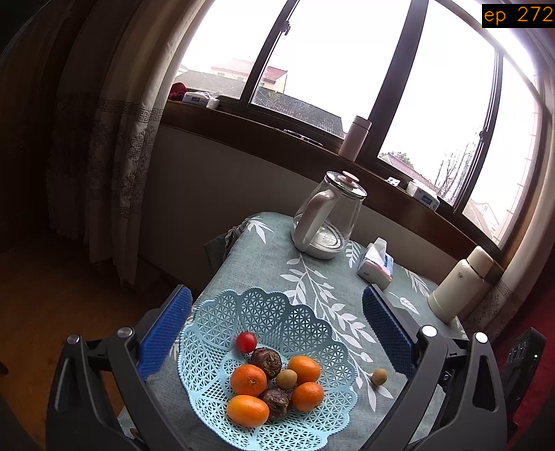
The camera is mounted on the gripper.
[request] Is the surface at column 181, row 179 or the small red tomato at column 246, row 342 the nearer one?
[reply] small red tomato at column 246, row 342
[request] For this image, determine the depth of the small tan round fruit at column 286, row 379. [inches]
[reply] 7.9
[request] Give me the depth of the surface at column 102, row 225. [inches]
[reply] 31.6
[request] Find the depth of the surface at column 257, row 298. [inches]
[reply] 10.8
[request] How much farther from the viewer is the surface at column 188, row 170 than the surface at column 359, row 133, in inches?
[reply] 6.1
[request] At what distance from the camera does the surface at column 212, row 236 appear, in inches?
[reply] 34.8
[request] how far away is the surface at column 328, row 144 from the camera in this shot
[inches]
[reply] 30.1
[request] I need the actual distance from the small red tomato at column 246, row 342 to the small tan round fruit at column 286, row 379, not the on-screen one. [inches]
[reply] 2.6
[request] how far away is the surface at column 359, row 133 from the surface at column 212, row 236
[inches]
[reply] 27.7
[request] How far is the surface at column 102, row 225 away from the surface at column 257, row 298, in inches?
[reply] 39.0
